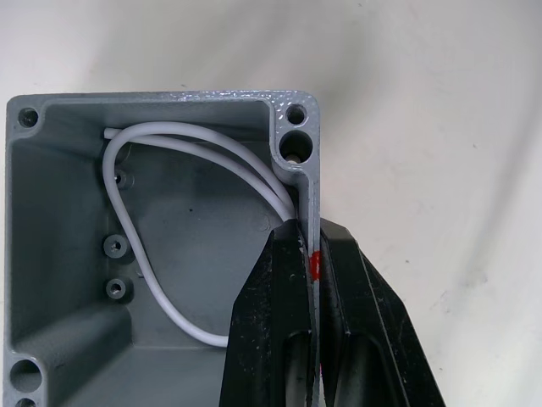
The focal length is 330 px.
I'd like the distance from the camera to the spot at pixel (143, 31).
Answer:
approx. 0.137 m
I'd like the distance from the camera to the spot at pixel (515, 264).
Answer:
approx. 0.121 m
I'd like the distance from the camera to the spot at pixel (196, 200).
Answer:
approx. 0.114 m
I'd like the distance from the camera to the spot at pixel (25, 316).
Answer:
approx. 0.082 m
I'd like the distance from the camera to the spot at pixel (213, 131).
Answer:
approx. 0.096 m
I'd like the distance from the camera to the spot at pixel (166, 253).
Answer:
approx. 0.115 m
